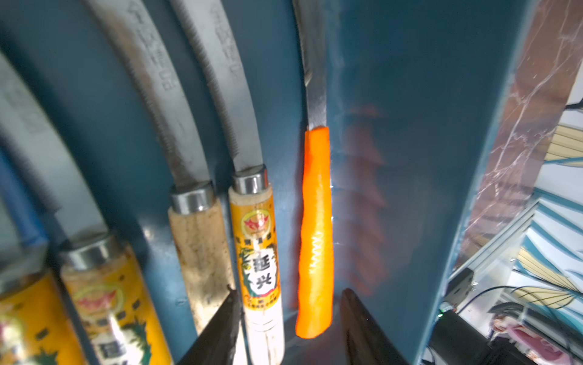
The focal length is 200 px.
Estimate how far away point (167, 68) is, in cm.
7.0
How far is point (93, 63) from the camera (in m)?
0.069
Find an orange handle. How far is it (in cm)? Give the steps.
Pixel: (316, 252)
Edge pixels: (313, 337), (323, 127)
Span in pixels = √((323 - 313)² + (337 - 127)²) = 210 px
True span ≈ 14.5 cm
Depth = focal length · true span / span in pixels = 200 · 14.5 / 210 = 13.8 cm
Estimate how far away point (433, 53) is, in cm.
7.2
